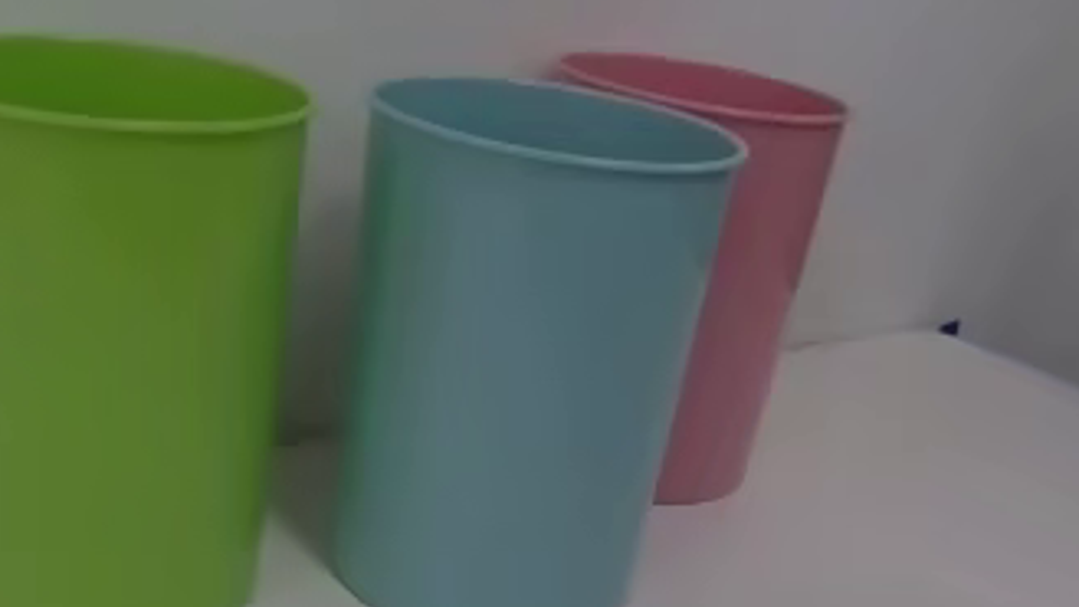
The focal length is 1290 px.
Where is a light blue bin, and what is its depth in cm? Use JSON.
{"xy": [532, 359], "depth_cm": 49.4}
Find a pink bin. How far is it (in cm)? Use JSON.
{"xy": [749, 260], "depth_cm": 63.3}
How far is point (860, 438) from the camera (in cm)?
81.8
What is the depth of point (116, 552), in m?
0.49
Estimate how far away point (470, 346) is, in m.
0.50
